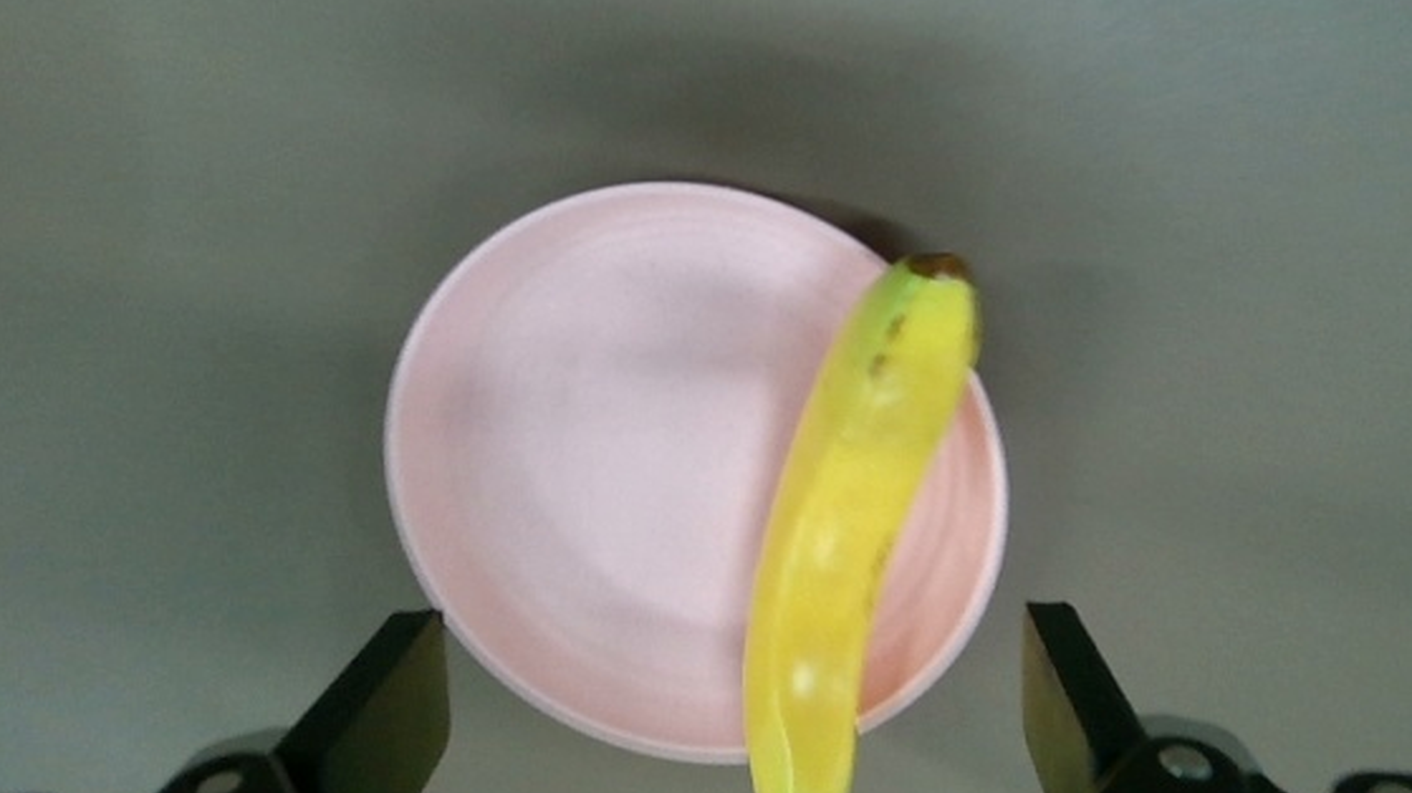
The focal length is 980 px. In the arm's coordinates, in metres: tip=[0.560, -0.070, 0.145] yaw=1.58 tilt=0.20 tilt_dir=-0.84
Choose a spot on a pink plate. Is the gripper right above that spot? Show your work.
Pink plate: pixel (604, 377)
Spot straight below the gripper: (807, 410)
Error right in the picture ≈ -0.072 m
Error up in the picture ≈ -0.012 m (measured parallel to the ground, though from here the point appears above the landing spot)
Picture right, in the arm's axes = (cos(yaw), sin(yaw)) = (cos(1.58), sin(1.58)) = (-0.009, 1.000)
Picture up, in the arm's axes = (-sin(yaw), cos(yaw)) = (-1.000, -0.009)
Move = error right × picture right + error up × picture up = -0.072 × (-0.009, 1.000) + (-0.012) × (-1.000, -0.009) = (0.013, -0.072) m
Goal = tip + move = (0.560, -0.070) + (0.013, -0.072) = (0.573, -0.142) m
Length of the move = √(0.013² + (-0.072)²) = 0.073 m
Lined up (within 0.02 m)? 0.073 ≥ 0.02, so no
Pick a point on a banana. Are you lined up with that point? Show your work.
Banana: pixel (897, 364)
Spot straight below the gripper: (807, 410)
Error right in the picture ≈ 0.024 m
Error up in the picture ≈ 0.019 m
Picture right, in the arm's axes = (cos(yaw), sin(yaw)) = (cos(1.58), sin(1.58)) = (-0.009, 1.000)
Picture up, in the arm's axes = (-sin(yaw), cos(yaw)) = (-1.000, -0.009)
Move = error right × picture right + error up × picture up = 0.024 × (-0.009, 1.000) + 0.019 × (-1.000, -0.009) = (-0.019, 0.024) m
Goal = tip + move = (0.560, -0.070) + (-0.019, 0.024) = (0.541, -0.046) m
Length of the move = √((-0.019)² + 0.024²) = 0.031 m
Lined up (within 0.02 m)? 0.031 ≥ 0.02, so no
